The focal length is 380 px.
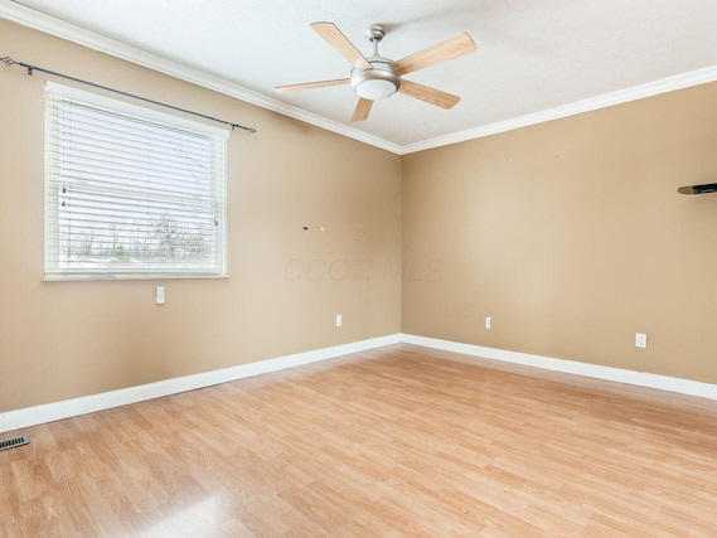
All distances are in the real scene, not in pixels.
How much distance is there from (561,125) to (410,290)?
8.51ft

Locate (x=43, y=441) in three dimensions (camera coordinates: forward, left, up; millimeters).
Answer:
(2312, 1880, -1031)

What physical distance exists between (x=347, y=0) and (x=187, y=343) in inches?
110

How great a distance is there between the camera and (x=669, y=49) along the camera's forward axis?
9.12ft

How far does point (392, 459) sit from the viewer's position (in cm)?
212

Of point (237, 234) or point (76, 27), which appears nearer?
point (76, 27)

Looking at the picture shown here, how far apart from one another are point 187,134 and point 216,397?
2212 mm

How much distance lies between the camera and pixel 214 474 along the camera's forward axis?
1.97 metres

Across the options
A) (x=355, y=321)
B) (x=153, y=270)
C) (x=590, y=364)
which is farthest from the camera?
(x=355, y=321)

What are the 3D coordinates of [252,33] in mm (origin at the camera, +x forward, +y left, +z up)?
(2667, 733, 1634)

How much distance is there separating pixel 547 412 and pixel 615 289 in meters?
1.52

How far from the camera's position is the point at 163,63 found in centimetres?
305

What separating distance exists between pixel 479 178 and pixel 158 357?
3.79 m

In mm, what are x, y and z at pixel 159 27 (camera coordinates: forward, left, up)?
(2624, 1353, 1646)

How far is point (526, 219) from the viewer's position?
4.15 metres

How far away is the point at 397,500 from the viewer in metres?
1.74

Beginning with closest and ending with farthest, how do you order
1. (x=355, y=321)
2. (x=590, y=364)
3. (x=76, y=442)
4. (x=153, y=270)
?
(x=76, y=442) < (x=153, y=270) < (x=590, y=364) < (x=355, y=321)

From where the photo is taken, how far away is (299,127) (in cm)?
407

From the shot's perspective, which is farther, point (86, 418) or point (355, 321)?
point (355, 321)

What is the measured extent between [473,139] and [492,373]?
270cm

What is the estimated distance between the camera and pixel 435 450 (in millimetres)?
2221

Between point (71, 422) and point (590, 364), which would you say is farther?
point (590, 364)

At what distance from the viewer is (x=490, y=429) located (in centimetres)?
251
